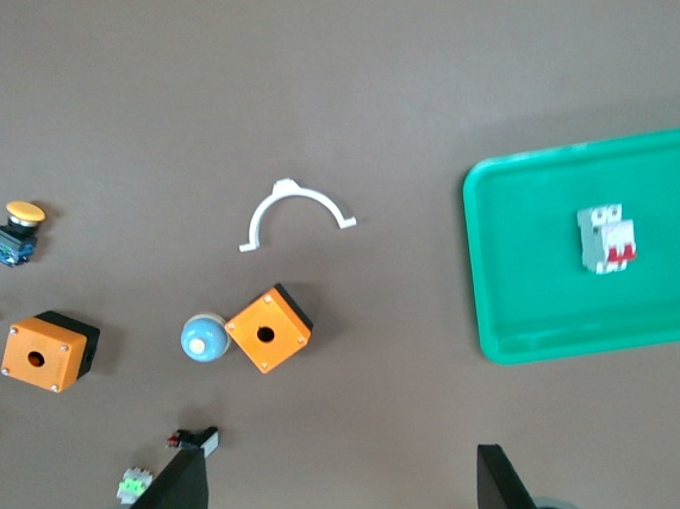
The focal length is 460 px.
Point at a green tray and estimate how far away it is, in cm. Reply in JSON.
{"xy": [677, 181], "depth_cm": 56.6}
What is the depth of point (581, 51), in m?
0.53
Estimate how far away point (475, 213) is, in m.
0.56
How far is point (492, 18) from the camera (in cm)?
52.7
